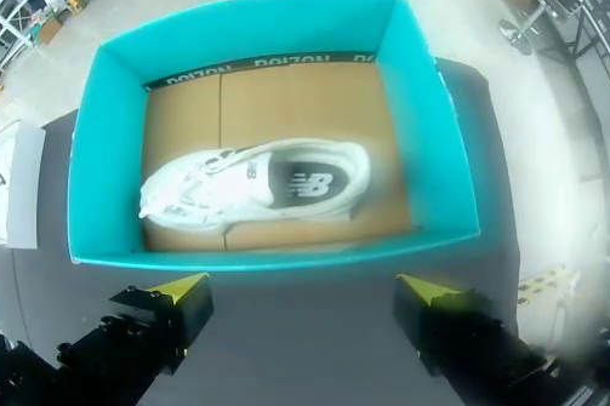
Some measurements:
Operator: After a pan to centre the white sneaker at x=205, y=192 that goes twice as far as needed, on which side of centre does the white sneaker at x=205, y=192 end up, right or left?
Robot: right
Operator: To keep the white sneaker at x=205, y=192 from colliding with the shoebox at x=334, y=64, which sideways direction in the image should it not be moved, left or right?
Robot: right
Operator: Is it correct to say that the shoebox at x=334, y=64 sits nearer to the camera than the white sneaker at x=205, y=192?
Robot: no
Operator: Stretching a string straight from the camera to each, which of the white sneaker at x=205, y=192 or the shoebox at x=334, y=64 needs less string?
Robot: the white sneaker
